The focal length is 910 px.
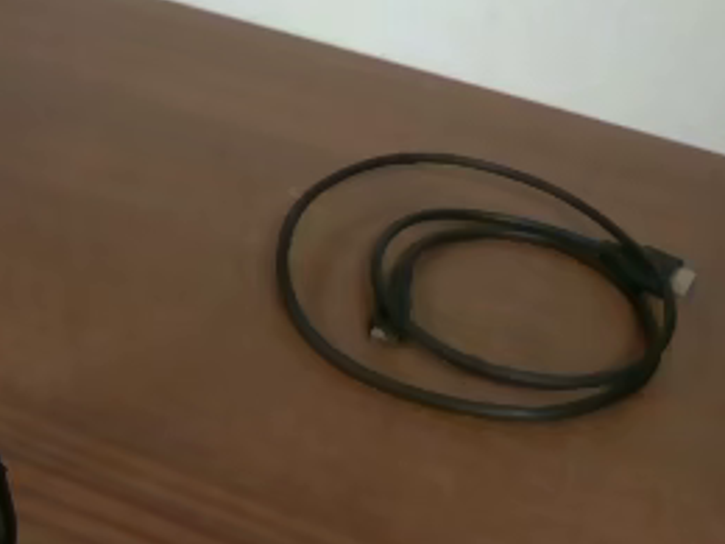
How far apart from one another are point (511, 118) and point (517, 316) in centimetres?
21.2

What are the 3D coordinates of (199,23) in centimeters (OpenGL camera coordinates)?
(-11.3, 17.5, -63.7)

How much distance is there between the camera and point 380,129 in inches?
21.59

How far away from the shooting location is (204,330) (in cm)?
38.2

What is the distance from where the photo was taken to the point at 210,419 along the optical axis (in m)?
0.34

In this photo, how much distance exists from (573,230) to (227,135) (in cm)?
20.1

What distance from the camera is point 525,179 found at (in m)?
0.52

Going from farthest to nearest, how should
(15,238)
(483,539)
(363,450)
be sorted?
(15,238) → (363,450) → (483,539)

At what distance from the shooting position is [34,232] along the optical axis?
1.372ft

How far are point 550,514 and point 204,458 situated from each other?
123mm

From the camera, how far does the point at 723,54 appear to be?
55.9cm

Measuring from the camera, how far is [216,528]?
1.007ft

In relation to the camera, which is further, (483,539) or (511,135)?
(511,135)

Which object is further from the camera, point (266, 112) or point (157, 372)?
point (266, 112)

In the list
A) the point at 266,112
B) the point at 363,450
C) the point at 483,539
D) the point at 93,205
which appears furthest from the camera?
the point at 266,112

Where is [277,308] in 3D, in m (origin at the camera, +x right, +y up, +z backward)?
(-0.035, -0.015, -0.400)

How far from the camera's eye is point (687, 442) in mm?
367

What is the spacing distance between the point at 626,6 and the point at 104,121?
12.95 inches

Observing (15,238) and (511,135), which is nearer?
(15,238)

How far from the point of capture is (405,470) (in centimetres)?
33.6

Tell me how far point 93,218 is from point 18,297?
64mm

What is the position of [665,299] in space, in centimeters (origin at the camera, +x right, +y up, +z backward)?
(14.6, -1.3, -42.5)

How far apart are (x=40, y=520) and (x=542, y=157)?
1.178 ft
